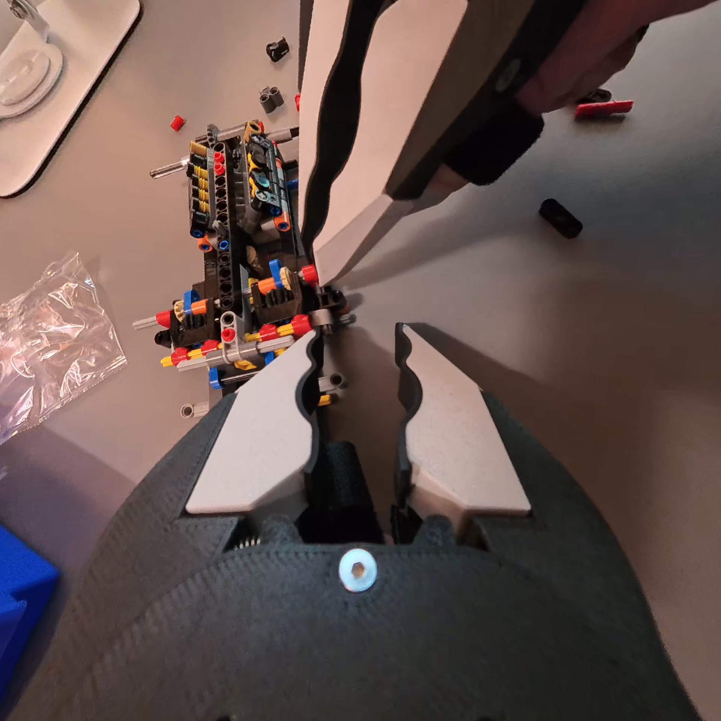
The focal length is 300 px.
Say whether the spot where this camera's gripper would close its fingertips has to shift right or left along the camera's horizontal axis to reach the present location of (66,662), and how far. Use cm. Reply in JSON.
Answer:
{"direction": "left", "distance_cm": 4.2}

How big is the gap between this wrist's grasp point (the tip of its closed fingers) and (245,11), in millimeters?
301

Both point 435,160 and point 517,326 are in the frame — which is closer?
point 435,160

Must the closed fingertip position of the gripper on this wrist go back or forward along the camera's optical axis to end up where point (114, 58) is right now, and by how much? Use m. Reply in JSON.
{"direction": "forward", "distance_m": 0.122}

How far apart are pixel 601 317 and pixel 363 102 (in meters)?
0.130

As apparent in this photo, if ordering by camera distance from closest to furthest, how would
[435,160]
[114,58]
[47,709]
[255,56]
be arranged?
[47,709] < [435,160] < [255,56] < [114,58]

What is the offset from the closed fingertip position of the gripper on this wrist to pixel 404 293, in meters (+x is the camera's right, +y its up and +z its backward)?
(0.023, 0.020, -0.008)

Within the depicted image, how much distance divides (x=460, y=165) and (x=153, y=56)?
0.337 metres

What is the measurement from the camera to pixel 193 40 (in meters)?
0.254

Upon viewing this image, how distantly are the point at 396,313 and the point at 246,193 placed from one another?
104mm

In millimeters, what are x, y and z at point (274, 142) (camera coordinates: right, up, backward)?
(-53, 135, -186)

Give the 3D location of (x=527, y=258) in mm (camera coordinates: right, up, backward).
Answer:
(82, 50, -149)

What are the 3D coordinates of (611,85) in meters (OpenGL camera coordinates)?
(0.133, 0.146, -0.160)

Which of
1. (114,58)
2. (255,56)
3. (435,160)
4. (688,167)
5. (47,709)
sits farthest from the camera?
(114,58)

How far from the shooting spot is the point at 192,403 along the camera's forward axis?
0.563 ft

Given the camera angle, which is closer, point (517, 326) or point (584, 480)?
point (584, 480)

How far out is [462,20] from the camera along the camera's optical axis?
0.062 metres

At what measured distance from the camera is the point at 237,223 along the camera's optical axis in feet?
0.533

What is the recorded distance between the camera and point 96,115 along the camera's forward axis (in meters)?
0.260

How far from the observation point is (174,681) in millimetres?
39

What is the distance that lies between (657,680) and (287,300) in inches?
5.85

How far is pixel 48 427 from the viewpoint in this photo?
0.190 m

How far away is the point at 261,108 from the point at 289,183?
8.2 centimetres

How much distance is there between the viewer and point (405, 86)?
76 millimetres

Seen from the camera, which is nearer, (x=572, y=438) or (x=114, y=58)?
(x=572, y=438)

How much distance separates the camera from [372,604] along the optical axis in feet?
0.149

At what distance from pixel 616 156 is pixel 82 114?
15.91 inches
